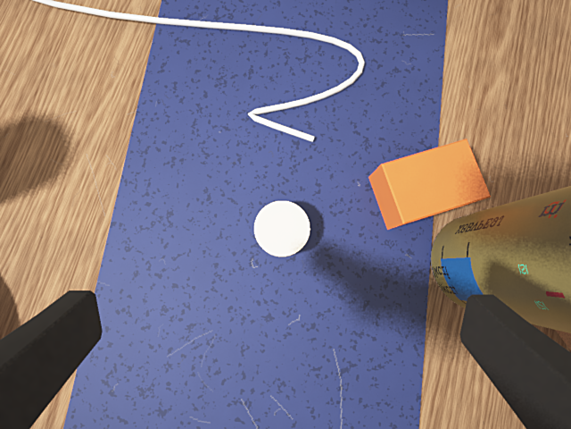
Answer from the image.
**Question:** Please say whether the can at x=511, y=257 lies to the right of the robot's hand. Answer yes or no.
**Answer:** yes

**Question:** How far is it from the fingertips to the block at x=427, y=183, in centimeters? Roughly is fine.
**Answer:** 15

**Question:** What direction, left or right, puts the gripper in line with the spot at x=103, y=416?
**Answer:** left

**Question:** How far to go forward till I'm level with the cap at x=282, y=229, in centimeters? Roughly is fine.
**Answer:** 11

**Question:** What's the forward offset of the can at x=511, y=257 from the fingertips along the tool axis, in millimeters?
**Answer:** 48

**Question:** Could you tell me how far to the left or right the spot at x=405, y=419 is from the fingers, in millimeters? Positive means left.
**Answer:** -79

